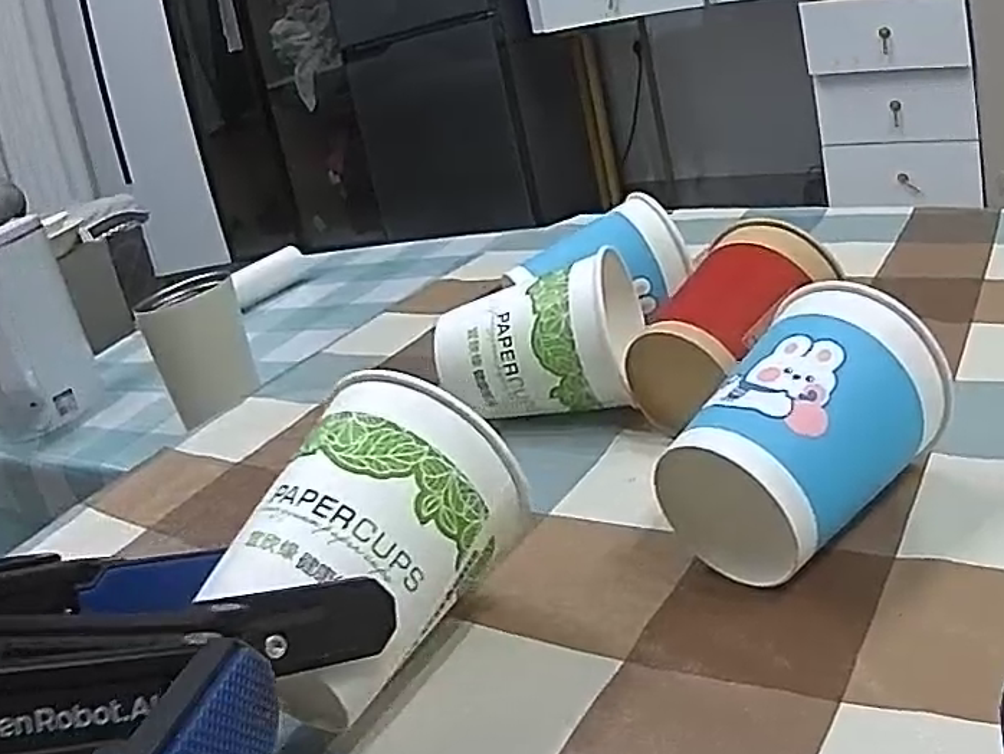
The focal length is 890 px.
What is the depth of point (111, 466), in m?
0.736
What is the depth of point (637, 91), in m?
2.651
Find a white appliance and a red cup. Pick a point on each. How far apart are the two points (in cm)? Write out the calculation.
White appliance: pixel (19, 327), depth ≈ 83.5 cm
Red cup: pixel (673, 366), depth ≈ 36.6 cm
Difference across the image ≈ 72.8 cm
Depth difference = 83.5 - 36.6 = 46.9 cm
Total distance = √(difference across the image² + depth difference²) = √(72.8² + 46.9²) = 86.6 cm
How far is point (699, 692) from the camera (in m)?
0.249
